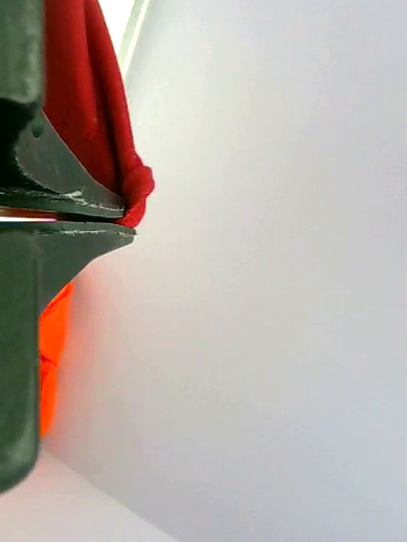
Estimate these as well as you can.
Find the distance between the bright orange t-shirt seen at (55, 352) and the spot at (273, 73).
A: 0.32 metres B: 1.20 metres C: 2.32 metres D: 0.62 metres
D: 0.62 metres
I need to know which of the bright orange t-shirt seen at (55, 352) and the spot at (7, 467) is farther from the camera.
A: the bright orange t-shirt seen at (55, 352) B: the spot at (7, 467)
A: the bright orange t-shirt seen at (55, 352)
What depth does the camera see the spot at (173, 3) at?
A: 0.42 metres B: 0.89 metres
B: 0.89 metres
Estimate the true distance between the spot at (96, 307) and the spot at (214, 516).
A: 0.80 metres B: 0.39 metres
B: 0.39 metres
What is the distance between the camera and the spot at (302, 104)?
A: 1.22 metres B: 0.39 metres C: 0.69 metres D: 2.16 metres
C: 0.69 metres
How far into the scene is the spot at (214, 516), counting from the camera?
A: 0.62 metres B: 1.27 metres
A: 0.62 metres
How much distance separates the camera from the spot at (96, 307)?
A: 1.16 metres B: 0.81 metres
B: 0.81 metres
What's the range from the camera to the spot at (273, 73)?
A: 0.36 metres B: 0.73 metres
B: 0.73 metres
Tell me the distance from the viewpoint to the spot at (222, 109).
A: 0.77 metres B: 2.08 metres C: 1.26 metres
A: 0.77 metres
